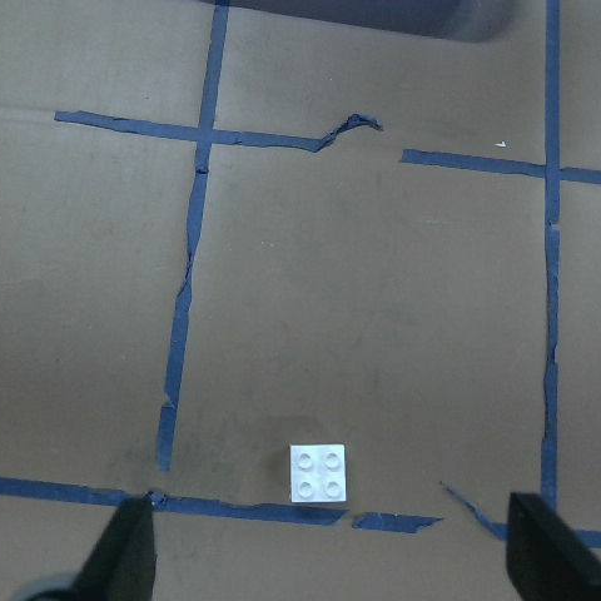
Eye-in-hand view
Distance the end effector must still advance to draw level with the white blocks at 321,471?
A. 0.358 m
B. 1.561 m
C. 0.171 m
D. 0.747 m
C

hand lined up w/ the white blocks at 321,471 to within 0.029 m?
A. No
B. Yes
A

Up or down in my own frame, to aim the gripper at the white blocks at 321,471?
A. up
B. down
B

